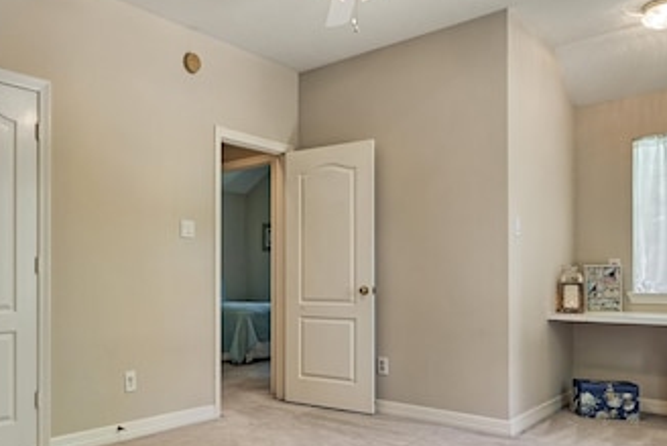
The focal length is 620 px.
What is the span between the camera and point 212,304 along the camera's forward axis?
14.1ft

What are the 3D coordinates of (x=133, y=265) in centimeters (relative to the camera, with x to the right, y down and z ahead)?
(-127, 27, 378)

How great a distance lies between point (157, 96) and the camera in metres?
4.02

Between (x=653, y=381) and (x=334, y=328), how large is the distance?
2406mm

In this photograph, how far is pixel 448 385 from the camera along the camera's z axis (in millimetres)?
4351

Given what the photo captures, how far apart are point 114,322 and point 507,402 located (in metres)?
2.53

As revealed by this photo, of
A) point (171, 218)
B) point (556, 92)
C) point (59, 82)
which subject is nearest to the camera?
point (59, 82)

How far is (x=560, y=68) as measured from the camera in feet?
17.0

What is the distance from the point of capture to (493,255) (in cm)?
428

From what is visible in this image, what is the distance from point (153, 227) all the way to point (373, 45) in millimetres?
2122

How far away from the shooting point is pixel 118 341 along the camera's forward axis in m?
3.64

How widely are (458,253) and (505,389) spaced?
932 millimetres

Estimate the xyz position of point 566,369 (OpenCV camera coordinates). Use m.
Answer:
(1.79, 1.17, 5.21)

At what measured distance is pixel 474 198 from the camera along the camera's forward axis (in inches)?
173

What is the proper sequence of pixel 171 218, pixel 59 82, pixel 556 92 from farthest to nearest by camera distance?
1. pixel 556 92
2. pixel 171 218
3. pixel 59 82

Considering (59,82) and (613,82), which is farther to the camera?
(613,82)

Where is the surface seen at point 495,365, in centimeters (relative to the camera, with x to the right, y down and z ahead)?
(101, 93, 420)

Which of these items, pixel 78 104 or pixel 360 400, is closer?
pixel 78 104

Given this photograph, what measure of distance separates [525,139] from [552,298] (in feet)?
4.18

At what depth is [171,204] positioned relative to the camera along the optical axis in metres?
4.07

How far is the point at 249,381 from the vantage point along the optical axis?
5.87 m

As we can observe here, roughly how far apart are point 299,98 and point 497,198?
73.4 inches
